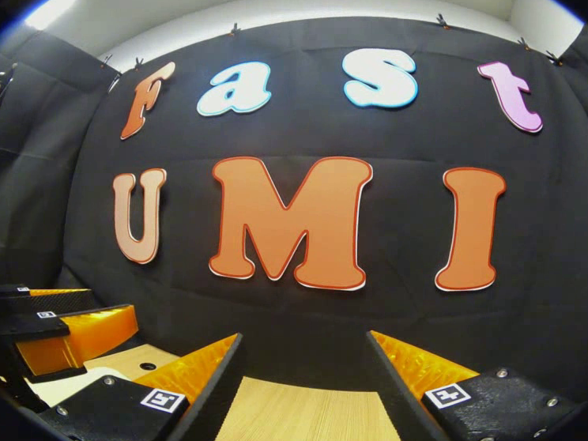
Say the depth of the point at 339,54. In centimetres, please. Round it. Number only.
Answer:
50
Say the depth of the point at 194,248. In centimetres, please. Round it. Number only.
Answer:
55
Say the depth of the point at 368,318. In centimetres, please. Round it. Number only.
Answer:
46
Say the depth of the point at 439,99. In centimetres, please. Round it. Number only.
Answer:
43
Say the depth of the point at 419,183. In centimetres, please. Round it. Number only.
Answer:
44
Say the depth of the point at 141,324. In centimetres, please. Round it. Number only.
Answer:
61
